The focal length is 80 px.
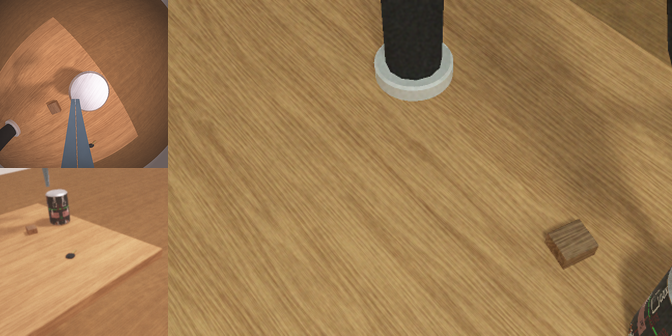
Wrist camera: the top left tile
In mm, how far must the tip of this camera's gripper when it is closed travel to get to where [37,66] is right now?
196

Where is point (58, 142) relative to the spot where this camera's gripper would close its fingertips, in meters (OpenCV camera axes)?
(-0.088, 0.218, 0.151)

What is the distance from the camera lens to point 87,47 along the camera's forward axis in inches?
32.77

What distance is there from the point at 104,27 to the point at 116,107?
96.3 centimetres

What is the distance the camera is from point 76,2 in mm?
746

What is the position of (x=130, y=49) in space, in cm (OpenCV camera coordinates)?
(61.1, -43.7, 87.3)

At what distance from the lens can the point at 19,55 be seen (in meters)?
0.218

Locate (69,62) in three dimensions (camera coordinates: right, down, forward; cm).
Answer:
(-4.2, -6.4, 23.7)

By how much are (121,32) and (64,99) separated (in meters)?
1.084

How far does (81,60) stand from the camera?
0.783 ft

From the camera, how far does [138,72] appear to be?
911 millimetres

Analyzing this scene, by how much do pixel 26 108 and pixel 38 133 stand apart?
120 mm

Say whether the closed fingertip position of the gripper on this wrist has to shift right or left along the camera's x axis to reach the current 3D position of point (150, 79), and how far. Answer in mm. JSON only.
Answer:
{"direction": "right", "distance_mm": 1016}

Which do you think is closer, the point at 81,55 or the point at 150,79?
the point at 81,55

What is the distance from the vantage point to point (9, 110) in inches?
9.20

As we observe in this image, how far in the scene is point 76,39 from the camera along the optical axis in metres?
0.813

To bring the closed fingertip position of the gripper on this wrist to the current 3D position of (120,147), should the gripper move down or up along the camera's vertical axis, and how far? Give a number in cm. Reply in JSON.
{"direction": "down", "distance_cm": 28.8}

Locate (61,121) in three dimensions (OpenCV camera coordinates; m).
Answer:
(-0.076, 0.129, 0.254)

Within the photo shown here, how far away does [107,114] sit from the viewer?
0.264 m

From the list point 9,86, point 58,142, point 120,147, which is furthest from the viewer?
point 120,147

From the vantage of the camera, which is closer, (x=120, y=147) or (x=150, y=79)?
(x=120, y=147)

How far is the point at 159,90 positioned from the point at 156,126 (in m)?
0.786

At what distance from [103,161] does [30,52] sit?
1.907m

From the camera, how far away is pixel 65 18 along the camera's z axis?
77.0 centimetres

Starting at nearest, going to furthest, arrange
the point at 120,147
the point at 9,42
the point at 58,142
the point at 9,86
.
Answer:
1. the point at 9,86
2. the point at 58,142
3. the point at 120,147
4. the point at 9,42

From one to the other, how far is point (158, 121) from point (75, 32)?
83.30 inches
